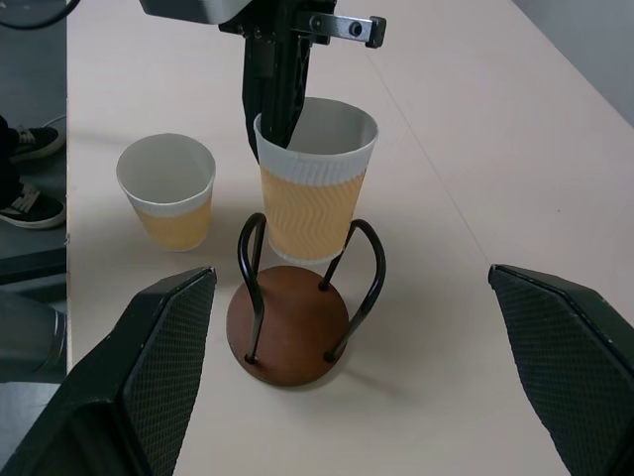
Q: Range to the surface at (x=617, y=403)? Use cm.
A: 6.4
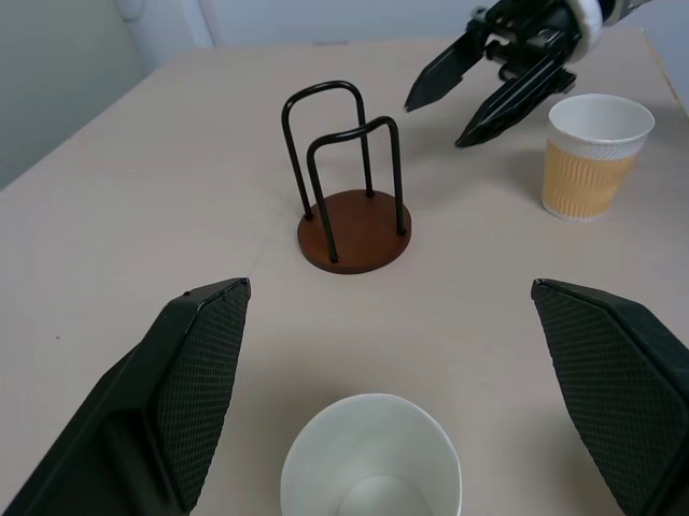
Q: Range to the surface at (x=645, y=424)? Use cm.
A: 6.4
